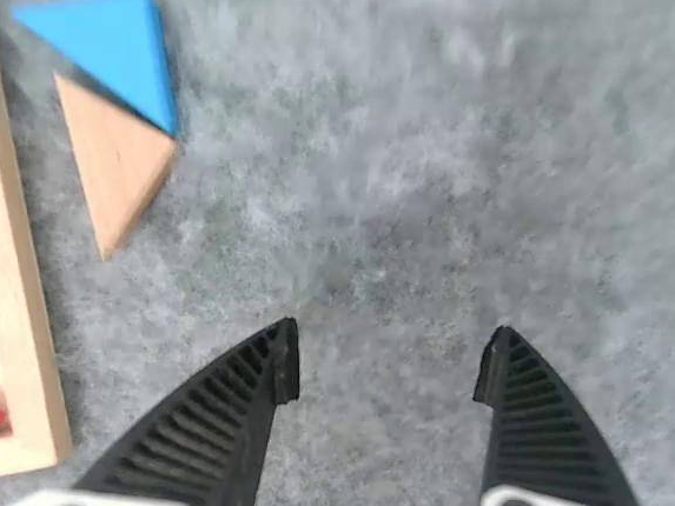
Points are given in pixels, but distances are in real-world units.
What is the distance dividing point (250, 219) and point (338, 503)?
0.276ft

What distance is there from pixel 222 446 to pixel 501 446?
46 mm

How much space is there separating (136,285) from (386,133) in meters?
0.08

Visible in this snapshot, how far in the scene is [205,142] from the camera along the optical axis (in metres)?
0.14

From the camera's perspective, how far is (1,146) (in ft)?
0.44

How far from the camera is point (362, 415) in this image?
0.15 m

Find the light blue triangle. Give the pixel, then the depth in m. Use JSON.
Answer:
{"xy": [108, 42], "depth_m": 0.132}

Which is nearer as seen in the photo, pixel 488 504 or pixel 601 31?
pixel 488 504

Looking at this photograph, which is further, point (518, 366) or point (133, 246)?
point (133, 246)

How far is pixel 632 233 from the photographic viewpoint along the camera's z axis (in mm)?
152

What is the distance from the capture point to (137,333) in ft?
0.48

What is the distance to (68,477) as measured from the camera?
14.8 centimetres

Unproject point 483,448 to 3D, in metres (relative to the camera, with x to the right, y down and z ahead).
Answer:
(0.042, 0.057, 0.154)

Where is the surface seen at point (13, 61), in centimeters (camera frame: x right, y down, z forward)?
(-8.4, -5.0, 13.9)

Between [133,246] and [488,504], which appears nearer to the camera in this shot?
[488,504]

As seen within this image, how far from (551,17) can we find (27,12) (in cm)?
13.5

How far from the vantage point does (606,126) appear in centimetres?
14.9

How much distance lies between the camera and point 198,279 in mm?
146
